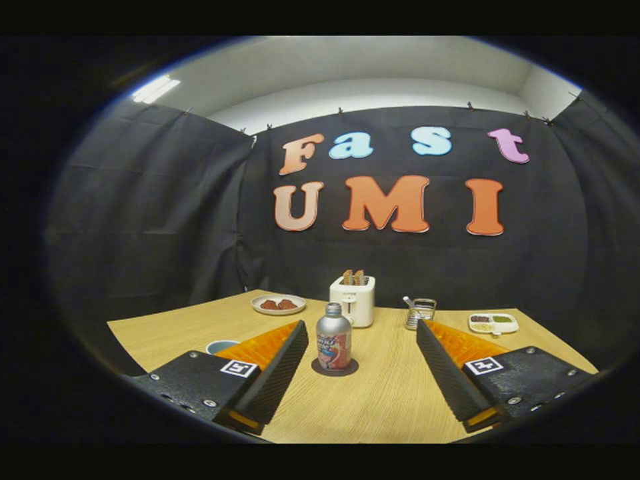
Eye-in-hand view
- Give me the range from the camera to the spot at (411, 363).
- 37.3 centimetres
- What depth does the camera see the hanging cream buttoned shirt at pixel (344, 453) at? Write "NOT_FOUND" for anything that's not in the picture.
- NOT_FOUND
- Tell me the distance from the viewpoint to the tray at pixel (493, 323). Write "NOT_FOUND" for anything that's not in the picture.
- 45.5 centimetres
